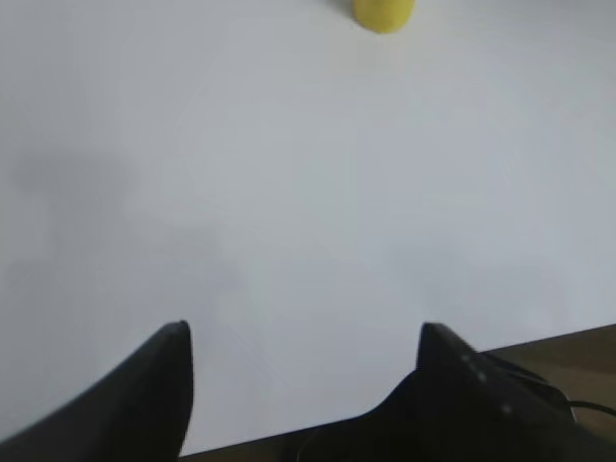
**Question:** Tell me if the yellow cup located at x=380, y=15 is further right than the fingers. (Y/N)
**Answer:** Y.

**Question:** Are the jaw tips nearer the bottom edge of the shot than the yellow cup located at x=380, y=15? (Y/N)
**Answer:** Y.

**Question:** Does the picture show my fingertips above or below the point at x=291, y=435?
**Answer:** The fingertips appear above the point at x=291, y=435 in the picture.

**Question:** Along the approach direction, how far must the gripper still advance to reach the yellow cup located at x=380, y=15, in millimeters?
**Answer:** Around 306 millimeters forward.

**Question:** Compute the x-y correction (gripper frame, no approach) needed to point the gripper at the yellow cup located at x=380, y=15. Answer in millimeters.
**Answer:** Move 61 millimeters right and 88 millimeters up.

